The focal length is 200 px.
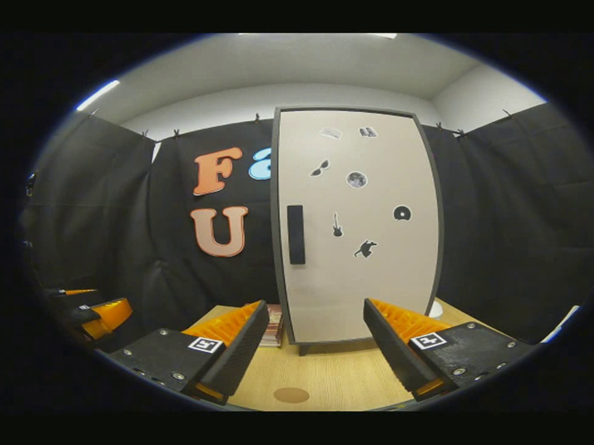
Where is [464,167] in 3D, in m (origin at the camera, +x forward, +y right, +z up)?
(0.891, 1.078, 0.426)

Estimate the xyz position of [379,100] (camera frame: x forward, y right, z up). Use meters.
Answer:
(1.582, 0.842, 1.493)

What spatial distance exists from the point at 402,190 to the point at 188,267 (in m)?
1.08

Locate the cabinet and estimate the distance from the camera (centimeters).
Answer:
(357, 225), 41.1 centimeters

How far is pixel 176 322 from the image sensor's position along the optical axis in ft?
2.97

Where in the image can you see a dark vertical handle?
[296,235]

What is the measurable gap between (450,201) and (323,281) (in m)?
1.02

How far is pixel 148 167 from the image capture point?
97.4cm

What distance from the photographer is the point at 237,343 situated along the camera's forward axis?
3.16 inches

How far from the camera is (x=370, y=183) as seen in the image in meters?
0.41

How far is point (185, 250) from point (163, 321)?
58.1 centimetres

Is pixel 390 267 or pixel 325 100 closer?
pixel 390 267

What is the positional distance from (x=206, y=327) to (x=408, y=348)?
4.35 inches

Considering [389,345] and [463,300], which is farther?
[463,300]

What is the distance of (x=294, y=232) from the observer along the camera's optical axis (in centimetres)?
40.8

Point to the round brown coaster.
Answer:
(291,395)

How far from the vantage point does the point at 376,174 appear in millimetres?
412

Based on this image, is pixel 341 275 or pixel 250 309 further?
pixel 341 275

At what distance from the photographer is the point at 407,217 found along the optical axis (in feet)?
1.30

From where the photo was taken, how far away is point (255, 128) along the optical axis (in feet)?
3.43
